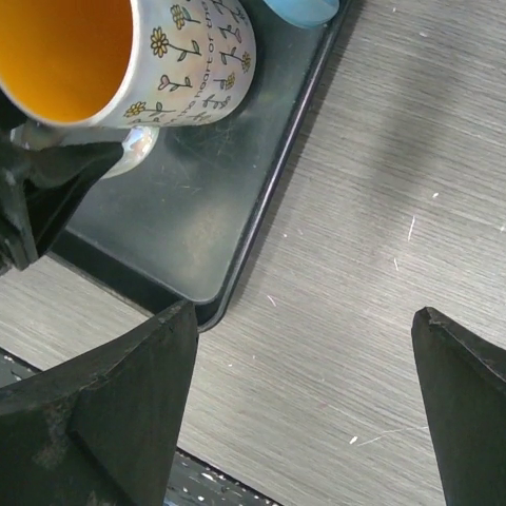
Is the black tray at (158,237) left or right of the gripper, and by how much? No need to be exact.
Left by 11 centimeters
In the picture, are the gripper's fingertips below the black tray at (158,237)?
Yes
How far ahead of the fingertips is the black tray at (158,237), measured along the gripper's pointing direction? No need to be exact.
15 centimeters
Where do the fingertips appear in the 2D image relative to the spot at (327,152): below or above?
Below
